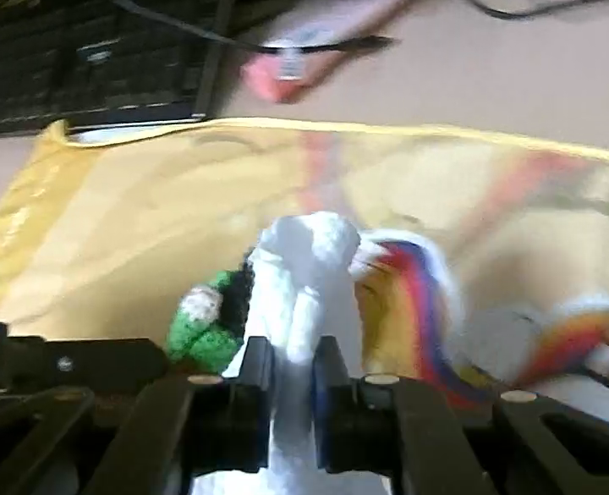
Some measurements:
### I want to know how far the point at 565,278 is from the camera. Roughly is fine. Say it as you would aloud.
Twenty-three centimetres

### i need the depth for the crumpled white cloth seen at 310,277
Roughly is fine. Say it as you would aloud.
Fifteen centimetres

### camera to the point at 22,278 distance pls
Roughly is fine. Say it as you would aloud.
Thirty-eight centimetres

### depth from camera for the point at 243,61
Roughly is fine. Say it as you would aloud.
Forty-one centimetres

